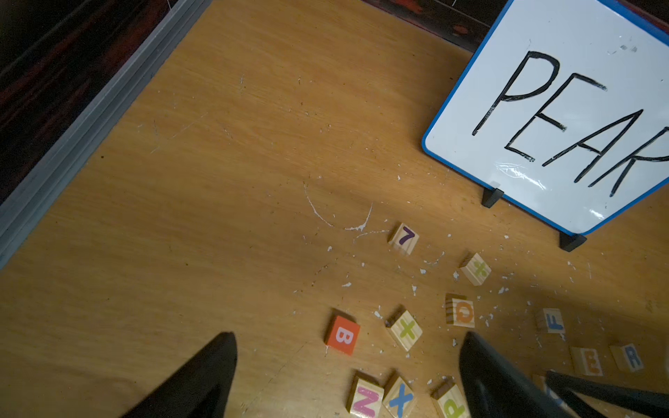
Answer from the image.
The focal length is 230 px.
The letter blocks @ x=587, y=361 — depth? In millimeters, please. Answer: Estimated at 320 millimeters.
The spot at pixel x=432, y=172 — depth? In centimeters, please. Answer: It's 37.3 centimeters away.
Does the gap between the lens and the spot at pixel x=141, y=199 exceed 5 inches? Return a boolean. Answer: true
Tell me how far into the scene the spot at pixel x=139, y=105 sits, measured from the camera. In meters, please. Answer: It's roughly 0.297 meters from the lens.
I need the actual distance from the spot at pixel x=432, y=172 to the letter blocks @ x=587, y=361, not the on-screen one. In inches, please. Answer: About 12.6 inches.
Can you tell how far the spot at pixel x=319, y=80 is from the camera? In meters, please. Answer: Approximately 0.379 meters.
